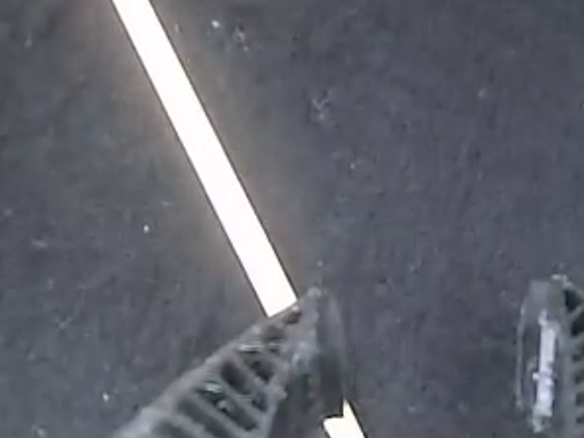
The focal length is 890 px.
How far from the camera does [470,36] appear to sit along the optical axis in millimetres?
99

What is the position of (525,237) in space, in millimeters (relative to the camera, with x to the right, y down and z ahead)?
(25, 2, 94)

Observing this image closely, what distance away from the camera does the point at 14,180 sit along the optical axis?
0.096m

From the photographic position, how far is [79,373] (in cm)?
9.2

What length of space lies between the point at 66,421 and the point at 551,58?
0.210 ft

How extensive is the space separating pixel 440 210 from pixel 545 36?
2.4cm

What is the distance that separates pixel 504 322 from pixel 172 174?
0.038 metres

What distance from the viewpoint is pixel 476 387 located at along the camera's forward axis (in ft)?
0.300

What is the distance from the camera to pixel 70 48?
9.9 cm

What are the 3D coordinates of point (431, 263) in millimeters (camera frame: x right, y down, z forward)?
(15, 5, 94)

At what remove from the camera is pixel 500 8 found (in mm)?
100

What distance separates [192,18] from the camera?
9.9cm

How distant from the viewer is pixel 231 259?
0.094 meters

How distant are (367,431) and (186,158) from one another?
0.034 meters

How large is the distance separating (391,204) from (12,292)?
39 millimetres

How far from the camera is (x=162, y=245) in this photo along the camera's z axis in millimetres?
95

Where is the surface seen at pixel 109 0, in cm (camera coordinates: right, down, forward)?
(-1.9, -2.4, 10.0)

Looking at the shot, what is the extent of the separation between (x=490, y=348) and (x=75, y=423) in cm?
4.2
